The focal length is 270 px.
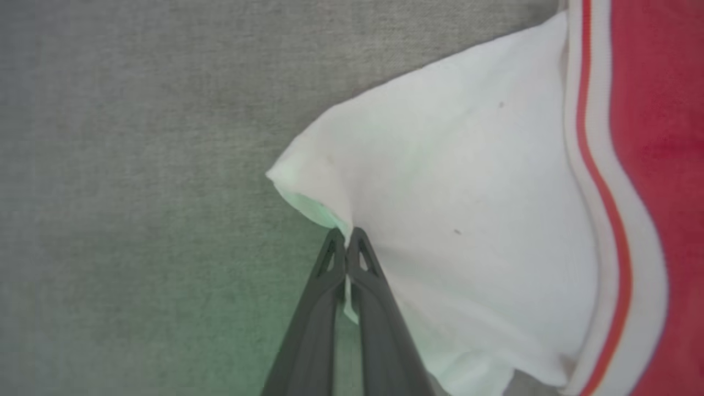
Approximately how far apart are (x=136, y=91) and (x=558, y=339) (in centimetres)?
19.7

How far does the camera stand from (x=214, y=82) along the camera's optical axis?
108 mm

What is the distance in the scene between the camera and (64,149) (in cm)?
10.8

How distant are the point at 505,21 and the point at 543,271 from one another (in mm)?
101

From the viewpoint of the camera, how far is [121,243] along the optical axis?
106mm

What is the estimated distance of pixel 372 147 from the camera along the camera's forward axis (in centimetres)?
10.0

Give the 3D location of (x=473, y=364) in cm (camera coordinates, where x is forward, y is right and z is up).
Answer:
(10.0, 4.7, -6.6)

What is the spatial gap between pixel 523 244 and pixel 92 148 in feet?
0.584

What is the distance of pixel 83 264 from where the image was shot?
0.106m

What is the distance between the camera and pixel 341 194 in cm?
10.1

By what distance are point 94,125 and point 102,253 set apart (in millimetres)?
53

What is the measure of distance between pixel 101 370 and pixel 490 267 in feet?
0.538

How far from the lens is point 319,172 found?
101 millimetres

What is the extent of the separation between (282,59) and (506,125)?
91 mm

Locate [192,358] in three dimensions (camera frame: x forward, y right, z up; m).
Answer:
(0.104, -0.063, -0.067)

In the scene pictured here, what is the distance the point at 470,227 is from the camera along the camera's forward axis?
10.1cm

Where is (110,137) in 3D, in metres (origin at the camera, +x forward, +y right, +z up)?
(0.108, -0.099, 0.022)

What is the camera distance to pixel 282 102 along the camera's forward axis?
0.107 meters
